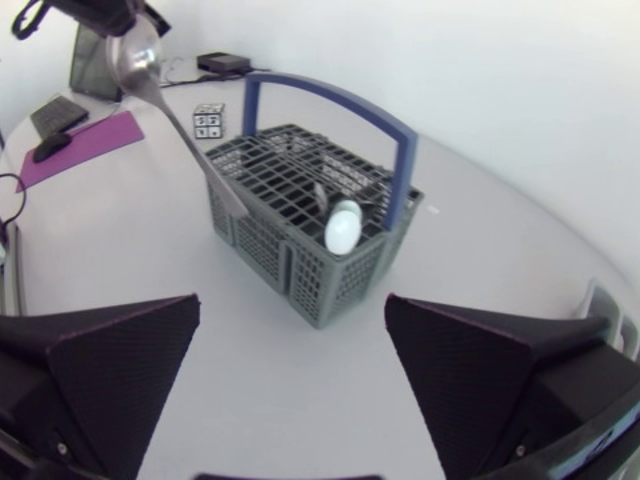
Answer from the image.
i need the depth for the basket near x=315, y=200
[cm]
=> Approx. 28.3 centimetres.
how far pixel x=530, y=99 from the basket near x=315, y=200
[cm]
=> Approx. 57.1 centimetres.
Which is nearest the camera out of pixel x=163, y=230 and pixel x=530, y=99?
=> Pixel x=163, y=230.
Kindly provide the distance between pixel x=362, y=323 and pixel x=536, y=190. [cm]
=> Approx. 55.8 centimetres.
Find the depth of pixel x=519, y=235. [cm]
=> Approx. 47.9 centimetres.
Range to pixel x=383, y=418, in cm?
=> Approx. 25.6 centimetres.
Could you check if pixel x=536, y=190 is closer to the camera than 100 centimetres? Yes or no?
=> Yes.
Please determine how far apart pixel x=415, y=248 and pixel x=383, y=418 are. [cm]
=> Approx. 24.6 centimetres.
